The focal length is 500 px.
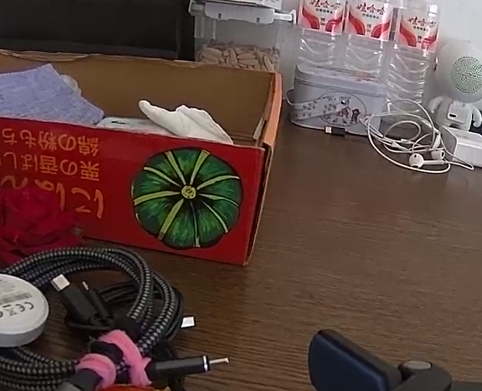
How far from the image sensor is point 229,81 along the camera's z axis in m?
0.462

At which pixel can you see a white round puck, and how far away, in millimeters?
[2,307], 187 millimeters

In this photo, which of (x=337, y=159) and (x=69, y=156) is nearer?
(x=69, y=156)

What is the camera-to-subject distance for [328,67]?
0.600 metres

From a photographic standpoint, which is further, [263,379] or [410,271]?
[410,271]

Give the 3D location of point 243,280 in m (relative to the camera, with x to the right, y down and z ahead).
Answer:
(0.002, 0.046, 0.270)

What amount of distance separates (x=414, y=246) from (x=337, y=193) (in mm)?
87

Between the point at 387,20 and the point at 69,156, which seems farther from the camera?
the point at 387,20

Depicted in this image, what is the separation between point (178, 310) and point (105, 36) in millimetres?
467

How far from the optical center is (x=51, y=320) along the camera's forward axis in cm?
21.4

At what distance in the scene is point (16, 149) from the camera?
0.855 ft

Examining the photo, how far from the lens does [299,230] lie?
1.096 feet

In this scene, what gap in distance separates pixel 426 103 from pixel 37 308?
0.589 m

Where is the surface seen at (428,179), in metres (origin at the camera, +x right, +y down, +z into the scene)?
(0.184, -0.016, 0.467)

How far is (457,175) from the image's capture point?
0.495 meters

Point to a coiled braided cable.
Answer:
(119, 274)

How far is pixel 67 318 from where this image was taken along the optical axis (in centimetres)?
20.2

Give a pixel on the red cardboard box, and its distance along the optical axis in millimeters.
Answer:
(39, 166), 264 millimeters

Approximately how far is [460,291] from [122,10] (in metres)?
0.480

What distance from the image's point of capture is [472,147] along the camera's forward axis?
52.6cm
